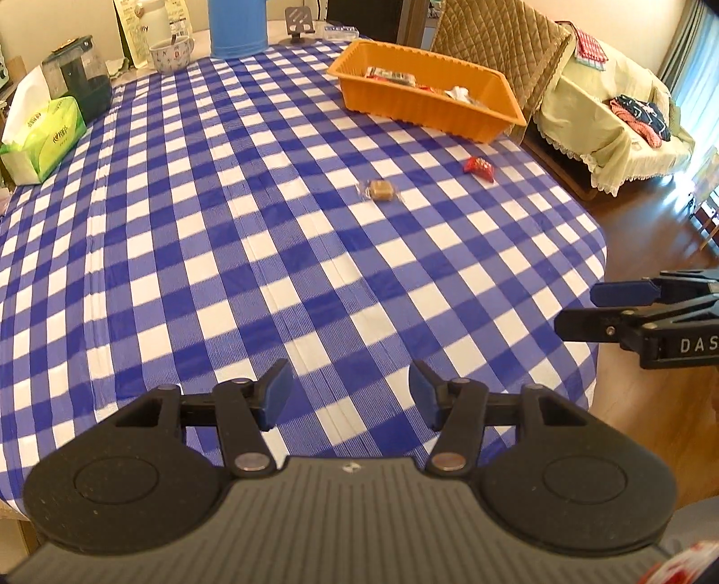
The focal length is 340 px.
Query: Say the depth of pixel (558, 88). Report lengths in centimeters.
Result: approximately 142.6cm
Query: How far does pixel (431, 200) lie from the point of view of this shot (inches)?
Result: approximately 13.7in
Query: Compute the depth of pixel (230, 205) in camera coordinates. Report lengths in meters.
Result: approximately 0.316m
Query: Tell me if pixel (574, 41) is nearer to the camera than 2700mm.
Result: yep
